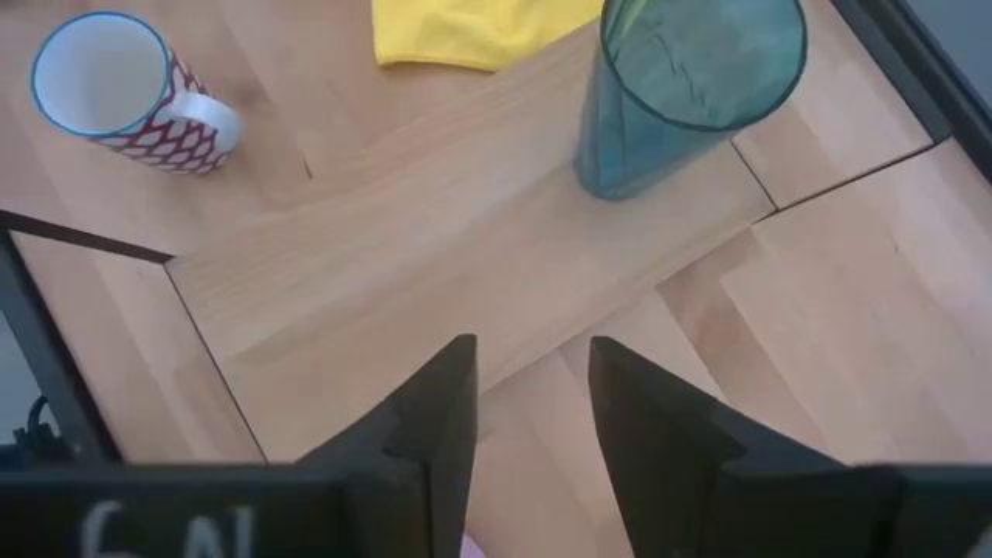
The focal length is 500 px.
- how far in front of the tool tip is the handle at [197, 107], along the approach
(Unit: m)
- ~0.248 m.
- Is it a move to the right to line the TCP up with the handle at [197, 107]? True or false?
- False.
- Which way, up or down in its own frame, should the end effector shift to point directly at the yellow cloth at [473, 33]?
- Up.
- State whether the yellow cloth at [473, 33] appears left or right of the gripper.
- Left.
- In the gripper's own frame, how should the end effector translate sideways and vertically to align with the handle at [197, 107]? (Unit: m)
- Left 0.206 m, up 0.047 m.
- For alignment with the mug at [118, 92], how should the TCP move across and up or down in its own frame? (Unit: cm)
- Left 24.6 cm, up 5.7 cm.
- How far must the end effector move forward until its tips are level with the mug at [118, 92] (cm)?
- ~23.5 cm.
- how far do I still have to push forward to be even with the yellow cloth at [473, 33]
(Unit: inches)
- ~14.3 in.
